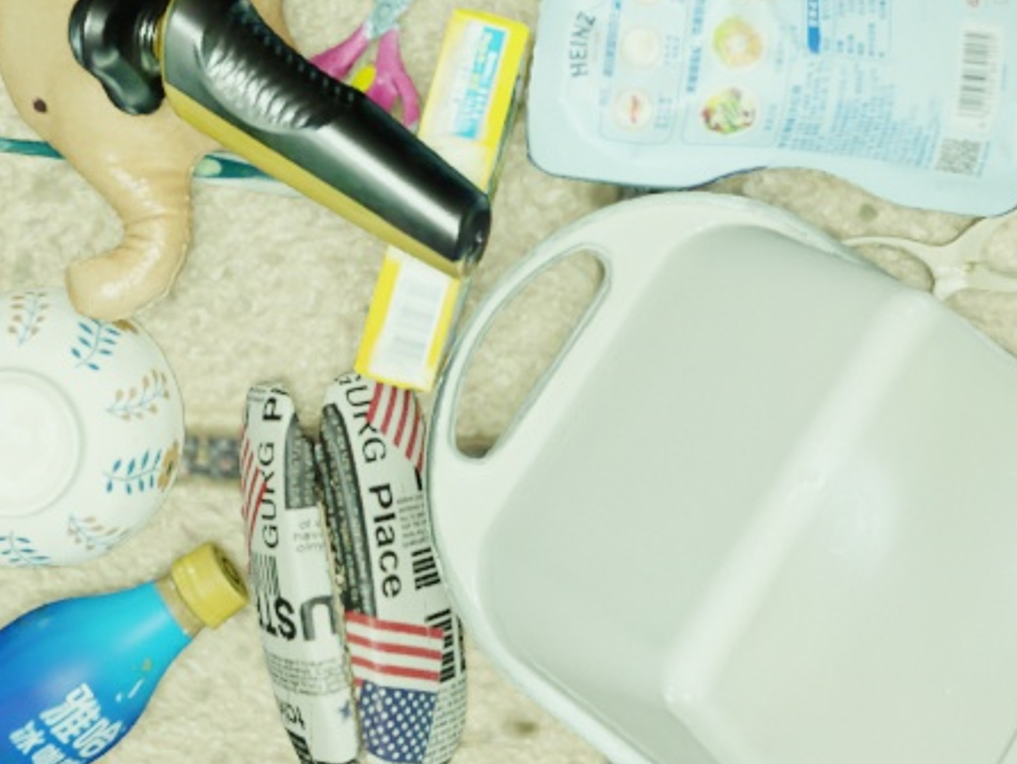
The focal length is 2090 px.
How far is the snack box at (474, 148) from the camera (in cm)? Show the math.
Edges: (493, 15), (394, 387)
Real size: about 14.6 cm
Size in the image = sqrt((493 - 394)^2 + (387 - 15)^2) = 385 px
Depth = focal length * real size / size in the image = 2090 * 14.6 / 385 = 79.3 cm
